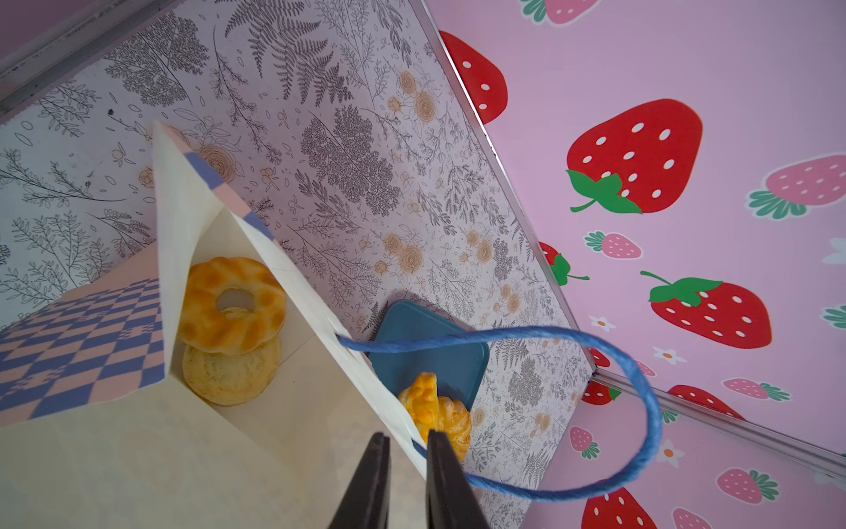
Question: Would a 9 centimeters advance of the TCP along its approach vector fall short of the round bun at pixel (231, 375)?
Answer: yes

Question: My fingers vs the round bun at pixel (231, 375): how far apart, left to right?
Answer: Just about 17.9 centimeters to the left.

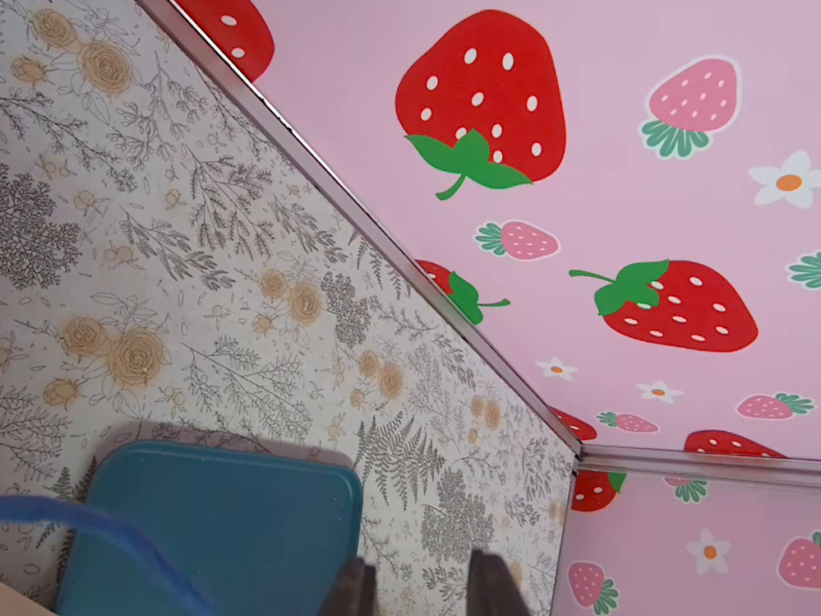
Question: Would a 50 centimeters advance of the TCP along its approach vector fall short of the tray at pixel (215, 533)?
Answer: no

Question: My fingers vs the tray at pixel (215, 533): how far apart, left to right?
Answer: Just about 17.4 centimeters to the left.

